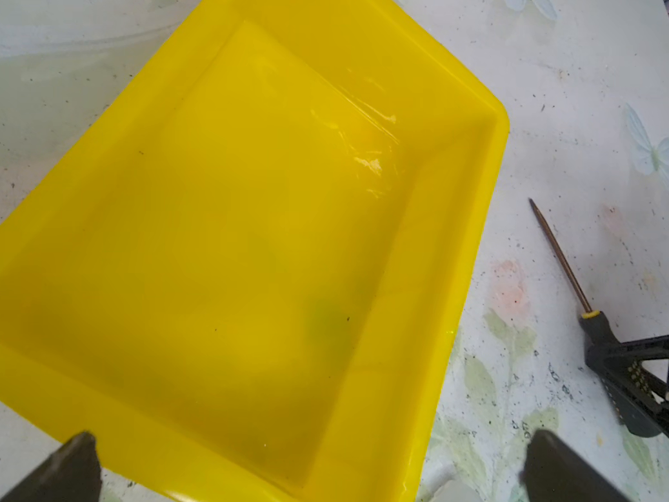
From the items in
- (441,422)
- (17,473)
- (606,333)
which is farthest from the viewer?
(606,333)

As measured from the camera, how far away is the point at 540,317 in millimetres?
350

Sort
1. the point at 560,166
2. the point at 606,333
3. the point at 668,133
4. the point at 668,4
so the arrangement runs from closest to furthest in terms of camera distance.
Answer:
the point at 606,333 → the point at 560,166 → the point at 668,133 → the point at 668,4

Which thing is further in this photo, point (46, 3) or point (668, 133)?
point (668, 133)

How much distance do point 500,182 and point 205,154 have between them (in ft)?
0.806

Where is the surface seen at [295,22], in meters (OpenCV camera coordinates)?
(-0.025, -0.133, 0.258)

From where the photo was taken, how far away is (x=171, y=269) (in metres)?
0.219

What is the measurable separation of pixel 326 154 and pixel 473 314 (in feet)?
0.490

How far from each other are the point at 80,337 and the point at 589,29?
593mm

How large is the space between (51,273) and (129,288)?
3.3 cm

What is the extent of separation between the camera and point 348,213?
278 mm

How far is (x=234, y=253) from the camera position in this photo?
9.31 inches

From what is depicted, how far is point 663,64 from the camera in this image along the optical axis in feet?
1.911

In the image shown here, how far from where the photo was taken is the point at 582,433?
1.128 ft

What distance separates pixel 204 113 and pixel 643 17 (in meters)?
0.650

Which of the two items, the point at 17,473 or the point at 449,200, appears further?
the point at 449,200

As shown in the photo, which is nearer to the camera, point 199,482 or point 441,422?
point 199,482

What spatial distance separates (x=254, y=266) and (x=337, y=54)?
0.137 m

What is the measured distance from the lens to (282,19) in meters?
0.259

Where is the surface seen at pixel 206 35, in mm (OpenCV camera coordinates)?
(-58, -91, 185)

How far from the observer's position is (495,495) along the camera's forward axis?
0.292 metres

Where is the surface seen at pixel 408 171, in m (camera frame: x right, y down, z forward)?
(0.051, -0.054, 0.308)

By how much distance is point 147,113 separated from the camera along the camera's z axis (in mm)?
175
